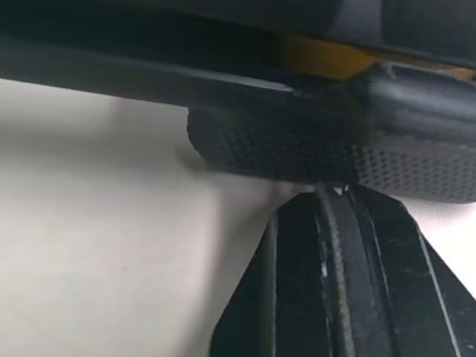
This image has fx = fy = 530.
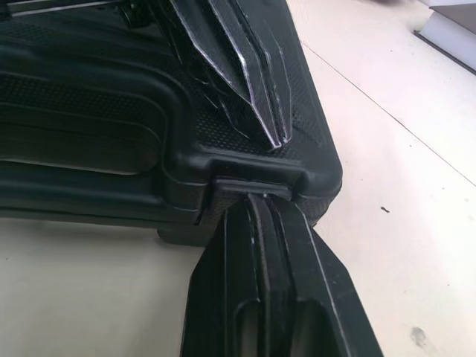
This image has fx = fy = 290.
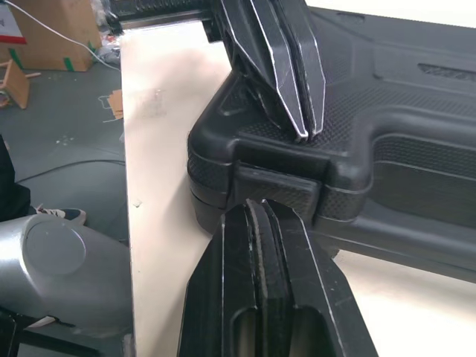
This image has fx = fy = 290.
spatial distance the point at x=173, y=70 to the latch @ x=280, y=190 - 21.4 cm.
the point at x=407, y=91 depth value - 13.1 cm.
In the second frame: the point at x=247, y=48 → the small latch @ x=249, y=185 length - 4.4 cm.
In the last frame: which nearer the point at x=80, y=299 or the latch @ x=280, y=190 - The latch @ x=280, y=190.
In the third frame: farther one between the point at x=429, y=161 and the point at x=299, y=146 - The point at x=429, y=161.
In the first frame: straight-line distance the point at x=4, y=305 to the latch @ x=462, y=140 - 7.0 cm.
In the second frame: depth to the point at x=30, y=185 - 9.2 cm.
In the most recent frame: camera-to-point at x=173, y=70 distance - 27.6 cm.
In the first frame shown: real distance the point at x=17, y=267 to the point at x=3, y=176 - 1.7 cm.
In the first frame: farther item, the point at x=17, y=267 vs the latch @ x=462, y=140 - The point at x=17, y=267.
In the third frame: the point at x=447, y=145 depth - 11.8 cm.
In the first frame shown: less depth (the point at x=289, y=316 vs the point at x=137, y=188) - The point at x=289, y=316.
